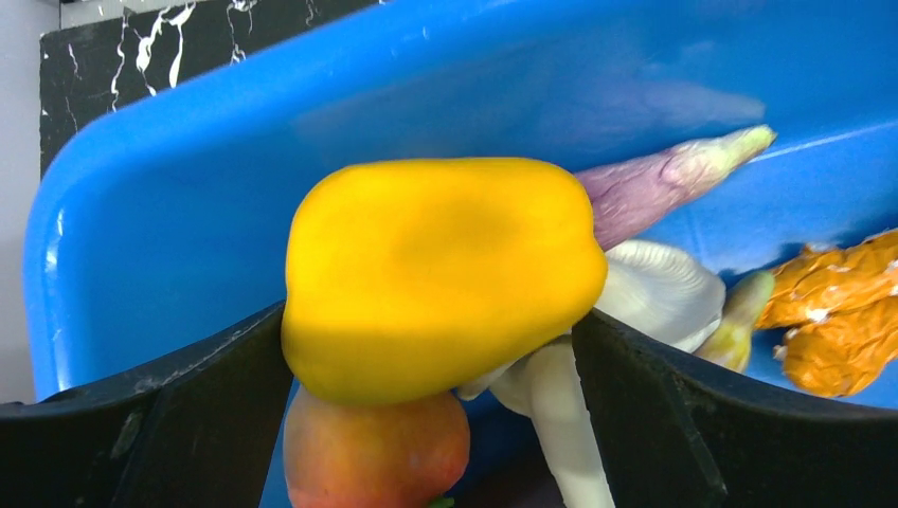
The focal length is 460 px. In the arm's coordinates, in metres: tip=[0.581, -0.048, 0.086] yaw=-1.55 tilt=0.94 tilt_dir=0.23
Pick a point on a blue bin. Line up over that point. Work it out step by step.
Blue bin: at (575, 84)
Going straight down, the gripper lands at: (434, 315)
Error right in the picture ~ 0.045 m
Error up in the picture ~ 0.060 m
Picture right, in the arm's axes = (cos(yaw), sin(yaw)) = (cos(-1.55), sin(-1.55)) = (0.021, -1.000)
Picture up, in the arm's axes = (-sin(yaw), cos(yaw)) = (1.000, 0.021)
Move = error right * picture right + error up * picture up = 0.045 * (0.021, -1.000) + 0.060 * (1.000, 0.021) = (0.061, -0.044) m
Goal = tip + move = (0.581, -0.048) + (0.061, -0.044) = (0.642, -0.092) m
Distance to move = sqrt(0.061**2 + (-0.044)**2) = 0.075 m
Lined up before moving (within 0.02 m)? 0.075 >= 0.02, so no
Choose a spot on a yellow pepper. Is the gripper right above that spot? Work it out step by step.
Yellow pepper: at (447, 269)
Going straight down, the gripper lands at: (434, 315)
Error right in the picture ~ 0.015 m
Error up in the picture ~ 0.014 m
Picture right, in the arm's axes = (cos(yaw), sin(yaw)) = (cos(-1.55), sin(-1.55)) = (0.021, -1.000)
Picture up, in the arm's axes = (-sin(yaw), cos(yaw)) = (1.000, 0.021)
Move = error right * picture right + error up * picture up = 0.015 * (0.021, -1.000) + 0.014 * (1.000, 0.021) = (0.014, -0.015) m
Goal = tip + move = (0.581, -0.048) + (0.014, -0.015) = (0.595, -0.063) m
Distance to move = sqrt(0.014**2 + (-0.015)**2) = 0.021 m
Lined up (within 0.02 m)? 0.021 >= 0.02, so no
